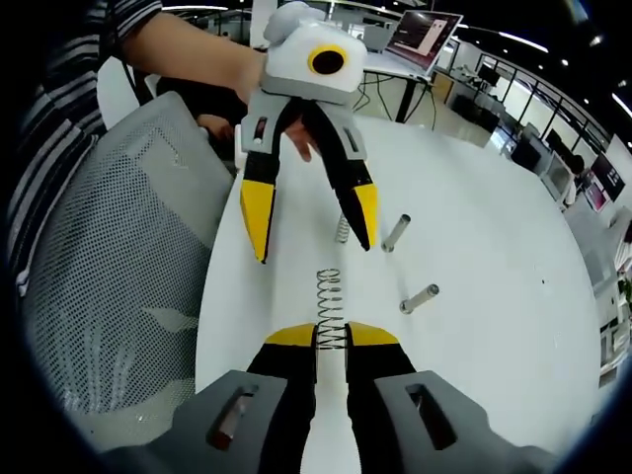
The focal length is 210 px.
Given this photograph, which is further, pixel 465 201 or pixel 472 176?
pixel 472 176

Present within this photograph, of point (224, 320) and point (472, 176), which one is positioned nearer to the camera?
point (224, 320)

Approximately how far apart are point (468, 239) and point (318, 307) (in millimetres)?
258

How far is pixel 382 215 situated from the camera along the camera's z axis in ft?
0.932

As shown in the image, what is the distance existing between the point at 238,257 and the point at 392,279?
17.8 centimetres

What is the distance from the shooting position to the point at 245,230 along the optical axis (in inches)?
9.64

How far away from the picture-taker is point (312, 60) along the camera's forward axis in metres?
0.108

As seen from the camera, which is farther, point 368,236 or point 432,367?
point 432,367

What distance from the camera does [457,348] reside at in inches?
7.07

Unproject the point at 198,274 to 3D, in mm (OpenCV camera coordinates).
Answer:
(-154, 49, 221)

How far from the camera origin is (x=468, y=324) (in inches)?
7.76

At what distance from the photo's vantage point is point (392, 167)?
359mm

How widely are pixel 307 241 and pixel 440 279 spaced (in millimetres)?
175

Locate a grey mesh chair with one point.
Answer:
(109,257)

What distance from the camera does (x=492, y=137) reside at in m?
3.081

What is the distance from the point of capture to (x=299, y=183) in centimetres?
30.4

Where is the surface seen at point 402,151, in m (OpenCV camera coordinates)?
(0.166, -0.176, 0.402)

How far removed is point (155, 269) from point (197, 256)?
6.4cm
